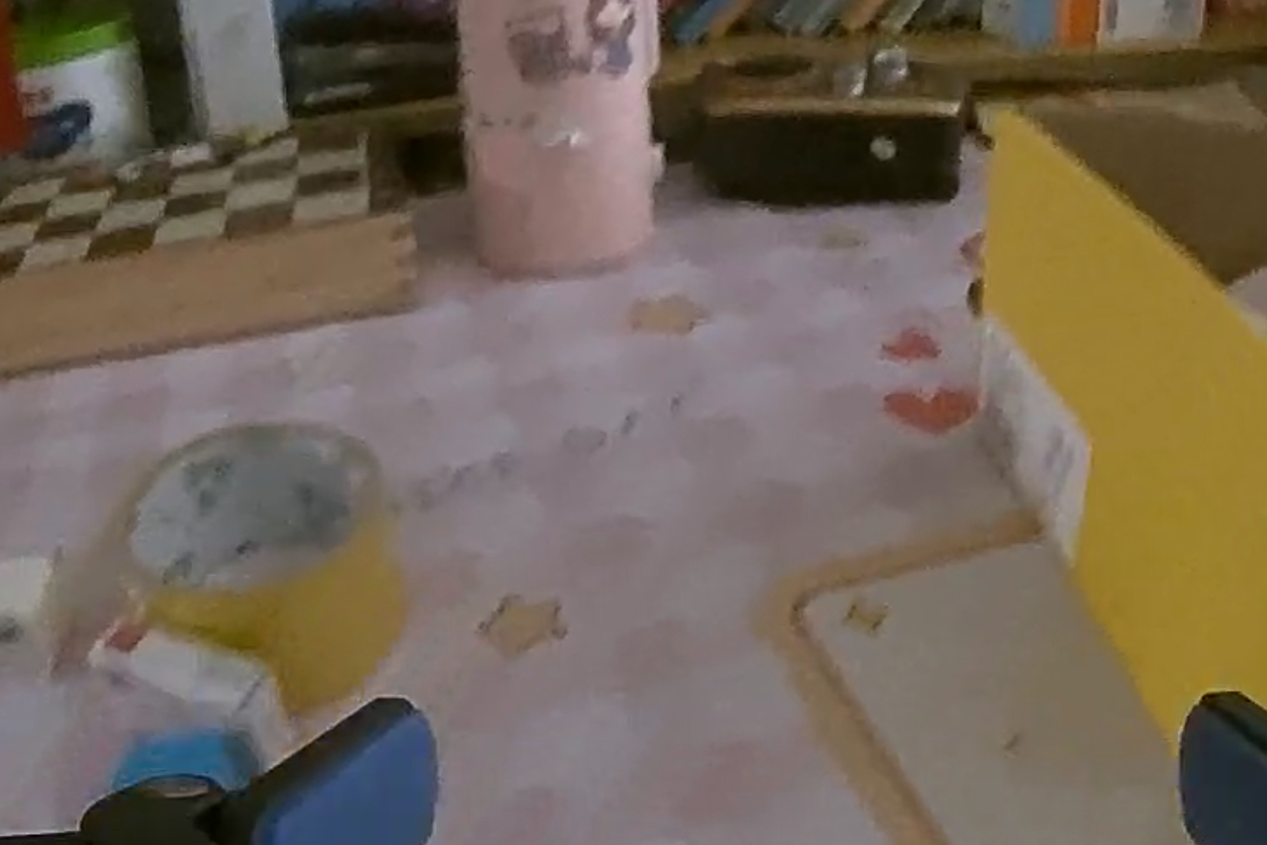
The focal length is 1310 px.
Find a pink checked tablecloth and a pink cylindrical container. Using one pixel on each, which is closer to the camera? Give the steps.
Pink checked tablecloth: pixel (632, 590), depth ≈ 37.7 cm
Pink cylindrical container: pixel (557, 75), depth ≈ 52.7 cm
Compare the depths: 37.7 < 52.7
Answer: pink checked tablecloth
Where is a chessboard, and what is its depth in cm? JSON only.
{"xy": [109, 250], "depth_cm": 48.4}
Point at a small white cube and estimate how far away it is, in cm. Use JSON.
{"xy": [4, 596], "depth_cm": 32.4}
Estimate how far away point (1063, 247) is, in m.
0.368
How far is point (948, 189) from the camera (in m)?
0.649
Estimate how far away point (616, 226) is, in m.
0.571
